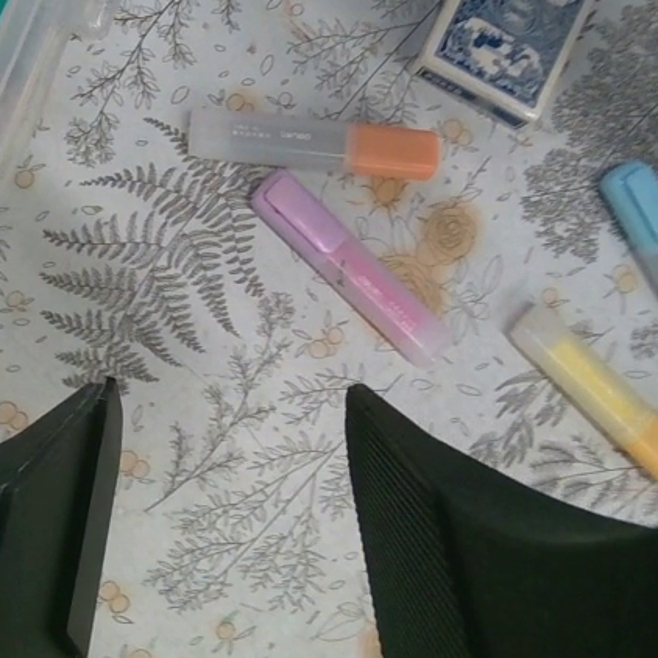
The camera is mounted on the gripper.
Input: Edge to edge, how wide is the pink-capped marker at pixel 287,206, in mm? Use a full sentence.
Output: The real-world width of the pink-capped marker at pixel 287,206 is close to 23 mm.
